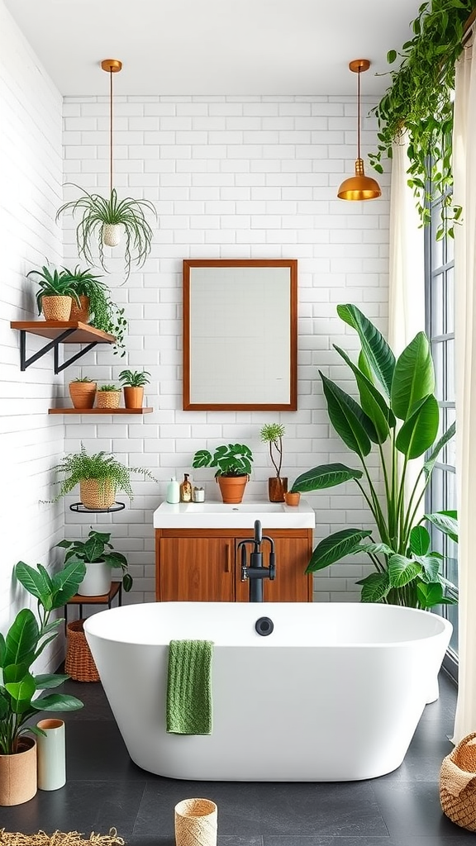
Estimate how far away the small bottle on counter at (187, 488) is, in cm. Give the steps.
Opposite edges: (186, 473), (186, 503)
True size ≈ 16.9 cm
Size in pixels = 503 − 473 = 30 px
Focal length ≈ 780 px
Distance = focal length × true size / size in pixels = 780 × 16.9 / 30 = 439.4 cm
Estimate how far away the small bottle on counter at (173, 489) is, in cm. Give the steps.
Opposite edges: (173, 477), (173, 504)
True size ≈ 15.2 cm
Size in pixels = 504 − 477 = 27 px
Distance = focal length × true size / size in pixels = 780 × 15.2 / 27 = 439.1 cm
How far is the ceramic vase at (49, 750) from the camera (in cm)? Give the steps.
Opposite edges: (50, 718), (52, 791)
True size ≈ 27.8 cm
Size in pixels = √((52 − 50)² + (791 − 718)²) = 73 px
Distance = focal length × true size / size in pixels = 780 × 27.8 / 73 = 297.0 cm
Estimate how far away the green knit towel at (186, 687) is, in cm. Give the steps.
Opposite edges: (190, 640), (188, 735)
True size ≈ 35.5 cm
Size in pixels = √((190 − 188)² + (735 − 640)²) = 95 px
Distance = focal length × true size / size in pixels = 780 × 35.5 / 95 = 291.5 cm
